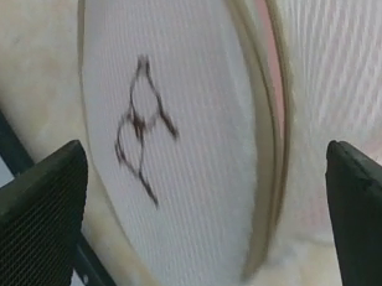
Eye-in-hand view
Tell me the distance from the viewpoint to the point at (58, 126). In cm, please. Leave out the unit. 34.0
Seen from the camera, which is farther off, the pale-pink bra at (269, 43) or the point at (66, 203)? pale-pink bra at (269, 43)
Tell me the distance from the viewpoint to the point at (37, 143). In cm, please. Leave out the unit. 34.4
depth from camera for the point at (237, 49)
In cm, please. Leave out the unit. 15.8
